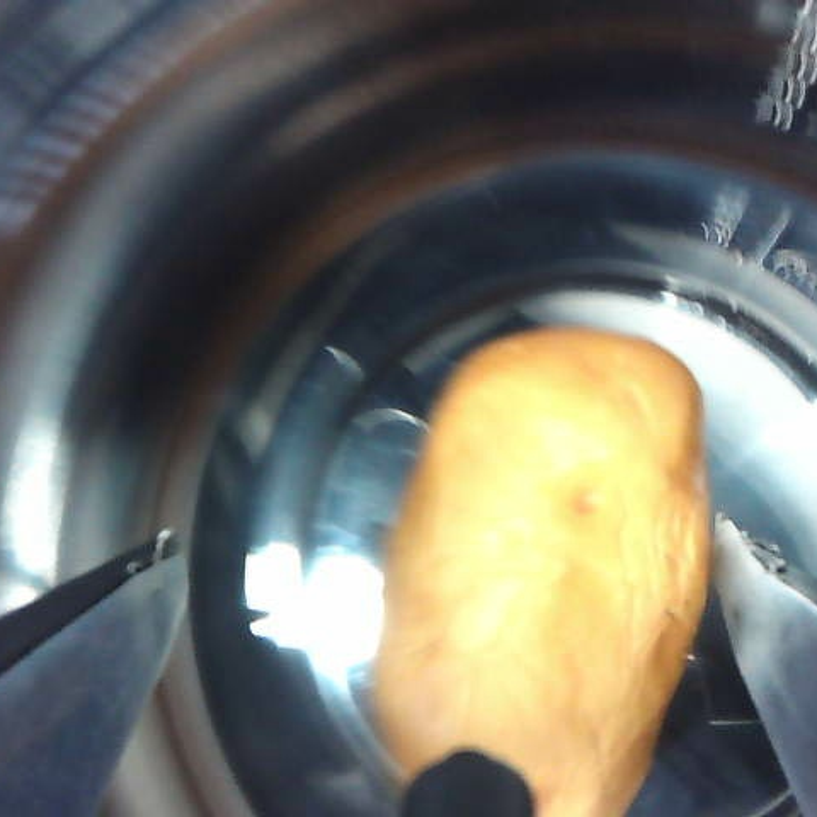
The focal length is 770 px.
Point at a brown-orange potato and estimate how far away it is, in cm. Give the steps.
Position in the image: (554, 545)
Edges: (386, 559), (706, 597)
Apparent size = sqrt((706 - 386)^2 + (597 - 559)^2) = 322 px
Actual size: about 5.0 cm
Depth = focal length * actual size / apparent size = 770 * 5.0 / 322 = 12.0 cm
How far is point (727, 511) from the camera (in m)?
0.19
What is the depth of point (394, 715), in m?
0.12
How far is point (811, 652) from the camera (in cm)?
10.5
